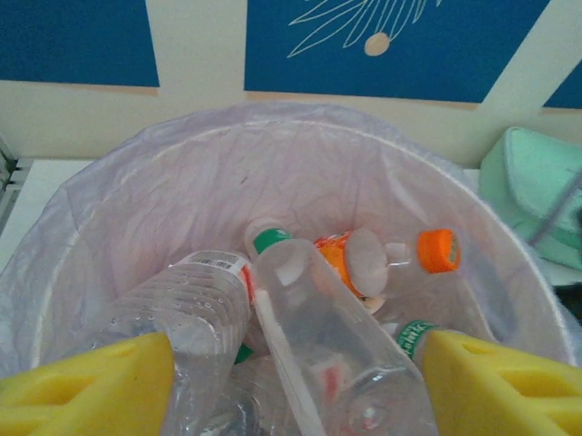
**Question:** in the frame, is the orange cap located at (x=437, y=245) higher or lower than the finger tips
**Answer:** Higher.

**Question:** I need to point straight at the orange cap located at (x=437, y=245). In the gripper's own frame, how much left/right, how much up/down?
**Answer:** Right: 9.7 cm, then down: 5.1 cm.

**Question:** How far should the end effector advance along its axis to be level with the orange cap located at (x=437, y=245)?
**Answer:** 14.3 cm.

